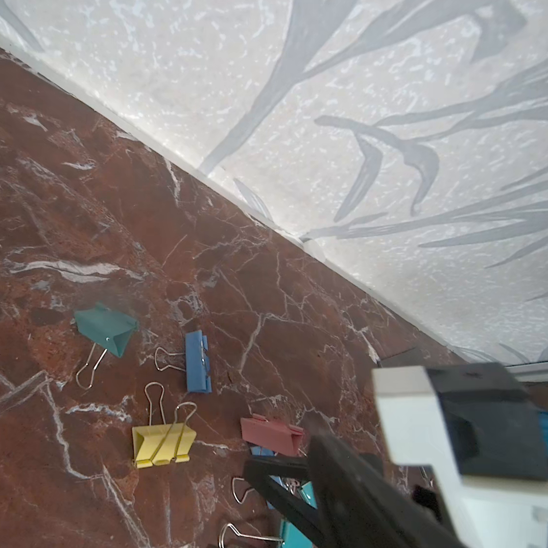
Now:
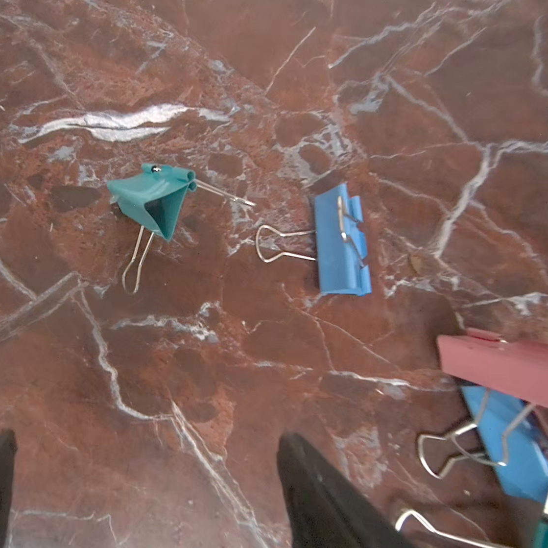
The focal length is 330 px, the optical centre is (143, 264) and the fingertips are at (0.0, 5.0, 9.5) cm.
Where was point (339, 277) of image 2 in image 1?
[197, 382]
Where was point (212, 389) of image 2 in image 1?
[127, 455]
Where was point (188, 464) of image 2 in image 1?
[111, 509]
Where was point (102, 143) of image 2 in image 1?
[67, 282]
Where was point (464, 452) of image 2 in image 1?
[252, 486]
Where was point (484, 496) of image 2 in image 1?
[260, 512]
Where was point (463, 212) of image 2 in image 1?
[250, 348]
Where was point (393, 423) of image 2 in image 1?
[220, 472]
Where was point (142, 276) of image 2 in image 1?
[94, 378]
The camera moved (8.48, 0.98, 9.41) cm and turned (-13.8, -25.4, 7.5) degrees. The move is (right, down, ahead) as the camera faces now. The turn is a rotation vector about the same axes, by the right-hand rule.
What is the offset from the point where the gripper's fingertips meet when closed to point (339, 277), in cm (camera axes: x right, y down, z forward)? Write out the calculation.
Match in image 1: (197, 382)
Lens distortion: small
With the camera's turn undone = (197, 382) rotated by (13.8, 25.4, -7.5) degrees = (376, 292)
Parallax in x = 376 - 339 = 37 px
Pixels from centre = 376 - 143 = 233 px
Depth = (focal length * move right - pixels from centre * move ahead) / parallax = (330 * 8.48 - 233 * 9.41) / 37 = (2798.4 - 2192.53) / 37 = 605.87 / 37 = 16.4 cm
Right of the camera = (x - centre x) * depth / focal length = (339 - 143) * 16.4 / 330 = 9.7 cm
Down from the camera = (y - centre y) * depth / focal length = (277 - 264) * 16.4 / 330 = 0.6 cm
From the fingertips = (right, down, depth) - fingertips = (9.7, 0.6, 16.4) - (0.0, 5.0, 9.5) = (9.7, -4.4, 6.9) cm
Is that point where the fingertips would close? no
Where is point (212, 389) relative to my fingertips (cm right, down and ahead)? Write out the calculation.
Match in image 1: (127, 455)
Lens distortion: small
With the camera's turn undone = (127, 455) rotated by (13.8, 25.4, -7.5) degrees = (295, 363)
Parallax in x = 295 - 212 = 83 px
Pixels from centre = 295 - 143 = 152 px
Depth = (focal length * move right - pixels from centre * move ahead) / parallax = (330 * 8.48 - 152 * 9.41) / 83 = (2798.4 - 1430.32) / 83 = 1368.08 / 83 = 16.5 cm
Right of the camera: about 3.4 cm
Down from the camera: about 5.9 cm
From the fingertips = (right, down, depth) - fingertips = (3.4, 5.9, 16.5) - (0.0, 5.0, 9.5) = (3.4, 0.9, 7.0) cm
Is that point where the fingertips would close? no
